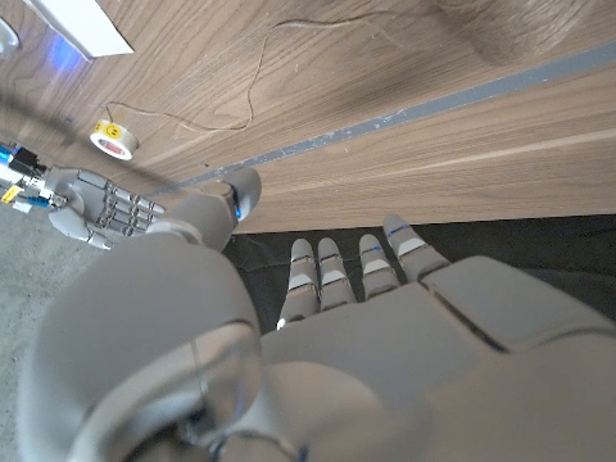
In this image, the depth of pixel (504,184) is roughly 15.8 inches.
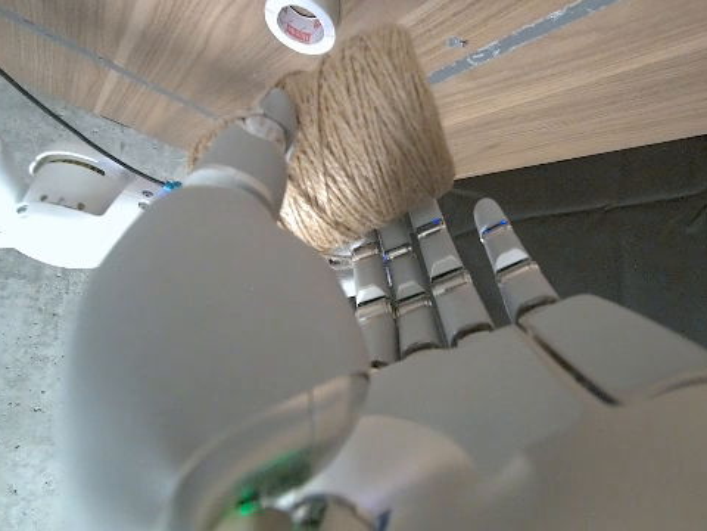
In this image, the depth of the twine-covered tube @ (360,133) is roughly 4.6 inches.
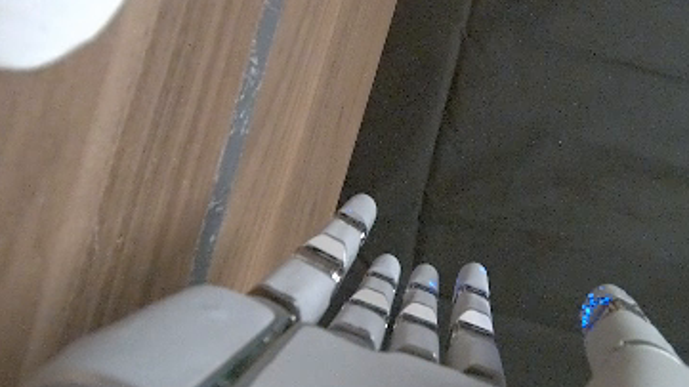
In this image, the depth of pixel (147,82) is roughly 6.7 inches.
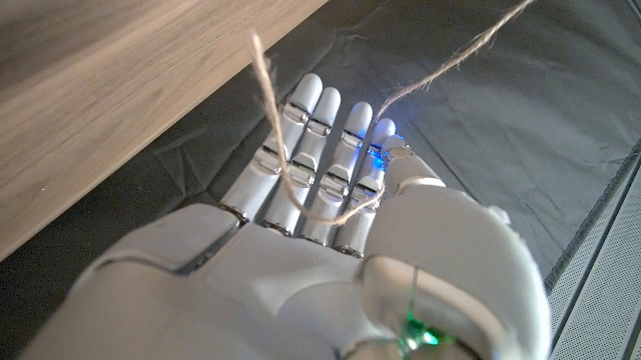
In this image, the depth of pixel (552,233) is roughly 22.7 inches.
